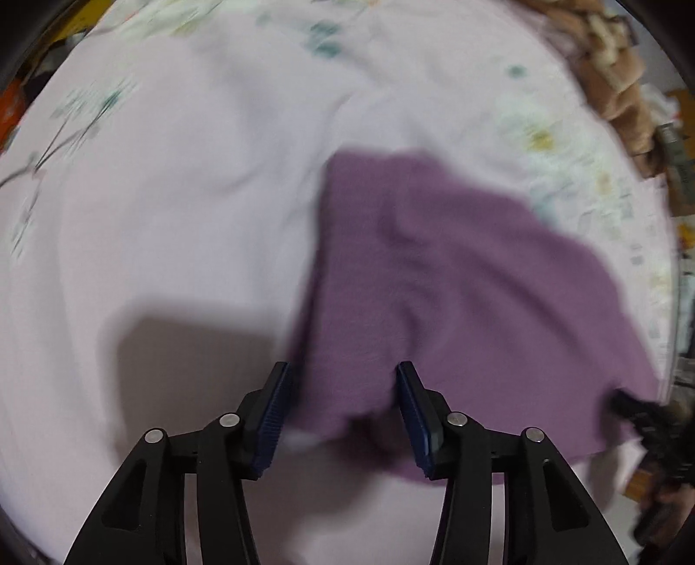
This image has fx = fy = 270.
[request] Quick one: depth of the spot at column 336, row 90? Round it.
[reply] 16 cm
[request] Estimate the distance from the camera to the spot at column 469, row 247. Round it.
[reply] 14 cm
[request] Is the spot at column 255, row 457 more than 10 cm from where the picture was taken?
[reply] no
[request] Compute the depth of the spot at column 378, row 375 in camera coordinates. Round it.
[reply] 12 cm
[request] How far back from the lens is the spot at column 380, row 309? Round it.
[reply] 13 cm
[request] How far would I have to move to get from the spot at column 378, row 375 to the spot at column 336, row 90 in a straight line? Round it.
[reply] 19 cm
